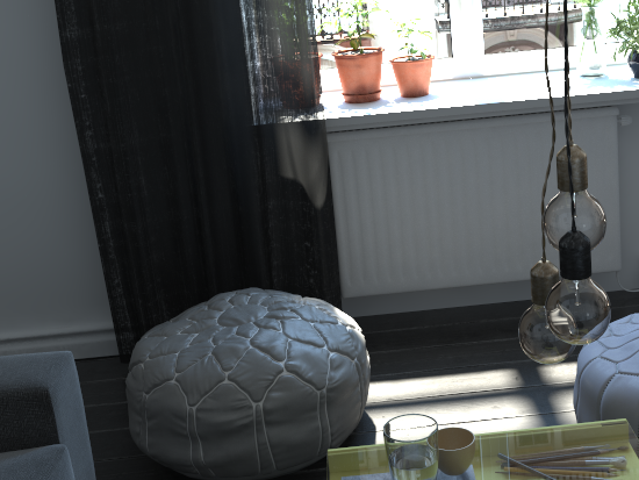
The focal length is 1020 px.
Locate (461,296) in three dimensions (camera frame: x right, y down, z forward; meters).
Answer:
(0.52, 0.21, 3.71)

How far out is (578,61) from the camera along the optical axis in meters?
3.62

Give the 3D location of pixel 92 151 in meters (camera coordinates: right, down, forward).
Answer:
(-0.72, -0.28, 3.30)

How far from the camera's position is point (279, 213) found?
3.38 metres

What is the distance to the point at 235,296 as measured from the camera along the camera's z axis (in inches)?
118

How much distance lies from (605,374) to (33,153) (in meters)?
2.03

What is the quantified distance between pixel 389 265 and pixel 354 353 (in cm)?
82

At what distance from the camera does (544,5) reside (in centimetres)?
374

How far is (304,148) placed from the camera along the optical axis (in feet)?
10.7

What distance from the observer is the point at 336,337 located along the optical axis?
110 inches

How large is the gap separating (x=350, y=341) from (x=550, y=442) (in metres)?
8.10

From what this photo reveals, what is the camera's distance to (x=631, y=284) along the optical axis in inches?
145

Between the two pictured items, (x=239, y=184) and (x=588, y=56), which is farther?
(x=588, y=56)

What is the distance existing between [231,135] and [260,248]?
38 centimetres

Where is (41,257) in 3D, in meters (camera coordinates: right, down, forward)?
(-0.94, 0.06, 3.55)

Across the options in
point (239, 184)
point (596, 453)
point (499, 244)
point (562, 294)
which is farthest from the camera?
point (596, 453)

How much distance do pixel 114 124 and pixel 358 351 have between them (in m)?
1.08

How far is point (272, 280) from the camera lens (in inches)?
135

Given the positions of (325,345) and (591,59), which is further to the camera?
(591,59)

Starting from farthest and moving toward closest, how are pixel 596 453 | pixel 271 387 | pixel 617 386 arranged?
pixel 596 453, pixel 271 387, pixel 617 386

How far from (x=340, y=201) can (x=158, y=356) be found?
0.98 m

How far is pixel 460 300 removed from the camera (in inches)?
146
